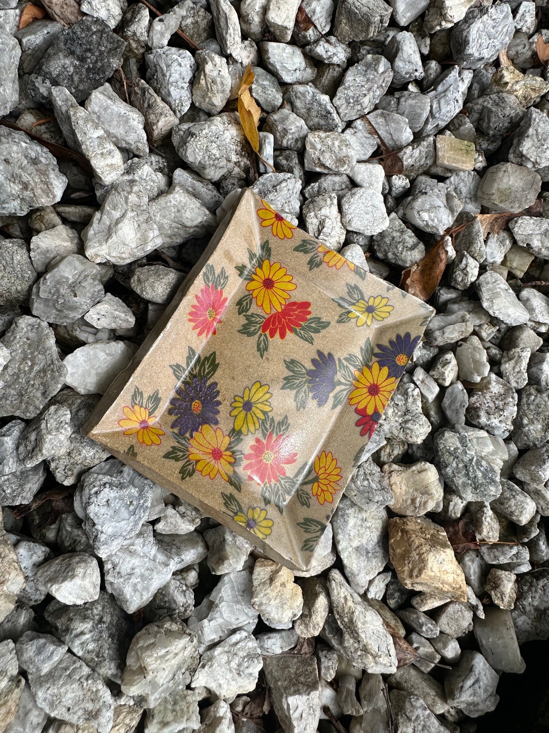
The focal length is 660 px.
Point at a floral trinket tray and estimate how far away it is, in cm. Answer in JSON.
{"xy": [263, 380], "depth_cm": 24.9}
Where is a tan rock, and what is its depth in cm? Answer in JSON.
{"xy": [425, 558], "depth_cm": 25.3}
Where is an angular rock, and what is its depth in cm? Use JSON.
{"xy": [360, 628], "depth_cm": 24.8}
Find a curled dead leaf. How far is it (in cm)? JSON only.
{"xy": [249, 112], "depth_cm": 25.5}
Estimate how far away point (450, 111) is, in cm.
28.0
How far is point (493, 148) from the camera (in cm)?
29.3
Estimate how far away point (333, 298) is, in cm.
25.4
